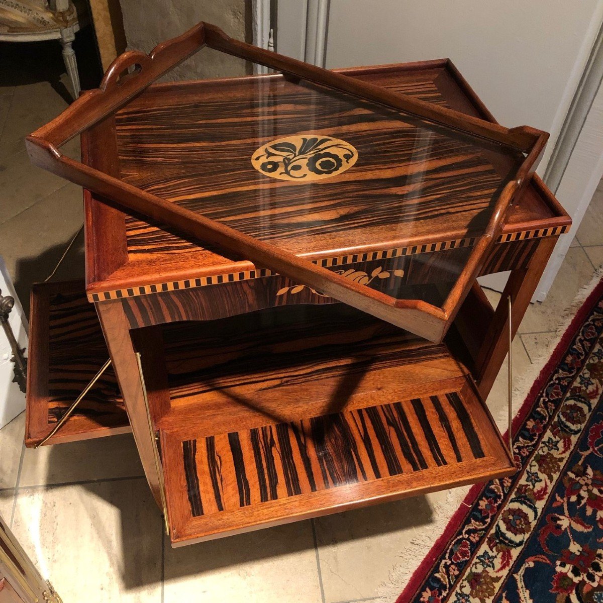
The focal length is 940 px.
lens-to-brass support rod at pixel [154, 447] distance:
1.30m
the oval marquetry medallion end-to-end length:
0.14m
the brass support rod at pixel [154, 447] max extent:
0.25m
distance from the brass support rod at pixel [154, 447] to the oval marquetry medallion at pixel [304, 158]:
0.45m
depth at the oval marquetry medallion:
1.25m
